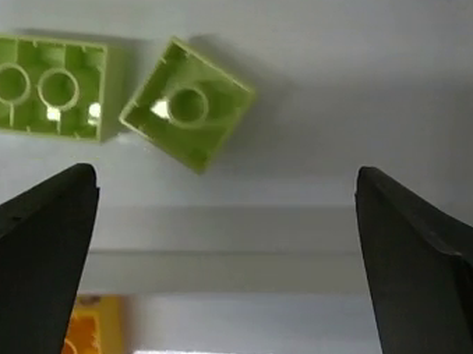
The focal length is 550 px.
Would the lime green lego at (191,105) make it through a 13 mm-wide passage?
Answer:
No
